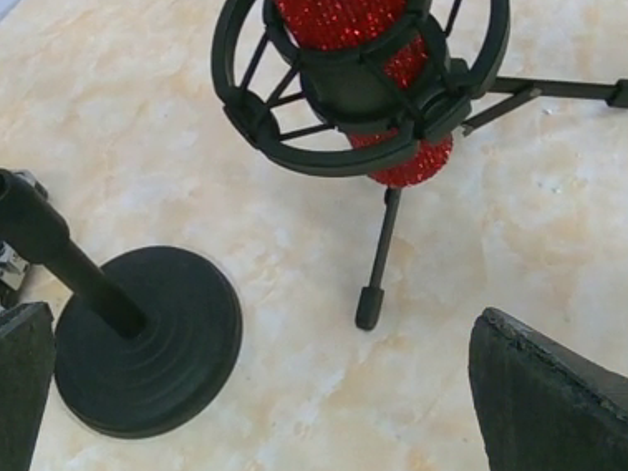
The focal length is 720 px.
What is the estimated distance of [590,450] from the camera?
3.83 inches

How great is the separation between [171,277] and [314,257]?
0.263 feet

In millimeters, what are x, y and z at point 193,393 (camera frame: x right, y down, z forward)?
(-62, 80, 359)

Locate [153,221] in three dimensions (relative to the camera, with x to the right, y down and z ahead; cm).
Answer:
(-10.0, -0.9, 43.8)

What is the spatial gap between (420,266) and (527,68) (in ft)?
0.469

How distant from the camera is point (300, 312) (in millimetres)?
381

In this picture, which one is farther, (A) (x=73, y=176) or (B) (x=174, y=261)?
(A) (x=73, y=176)

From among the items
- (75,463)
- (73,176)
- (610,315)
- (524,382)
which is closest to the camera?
(524,382)

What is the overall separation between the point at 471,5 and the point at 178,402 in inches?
12.09

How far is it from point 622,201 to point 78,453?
0.307m

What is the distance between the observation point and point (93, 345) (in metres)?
0.380

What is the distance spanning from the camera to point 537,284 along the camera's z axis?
35.8cm

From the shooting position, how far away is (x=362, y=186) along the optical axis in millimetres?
414

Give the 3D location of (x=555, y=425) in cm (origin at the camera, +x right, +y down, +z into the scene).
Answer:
(3.5, 2.8, 10.8)

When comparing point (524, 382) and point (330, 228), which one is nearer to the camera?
point (524, 382)

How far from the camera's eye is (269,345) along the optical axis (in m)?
0.374

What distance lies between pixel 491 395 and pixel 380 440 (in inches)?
8.22

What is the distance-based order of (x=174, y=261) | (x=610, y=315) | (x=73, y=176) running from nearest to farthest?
1. (x=610, y=315)
2. (x=174, y=261)
3. (x=73, y=176)

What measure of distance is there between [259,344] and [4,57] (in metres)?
0.363

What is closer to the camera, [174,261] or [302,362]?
[302,362]

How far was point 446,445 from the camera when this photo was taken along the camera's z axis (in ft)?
1.074

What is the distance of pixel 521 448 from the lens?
0.121 metres

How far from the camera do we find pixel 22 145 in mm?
507
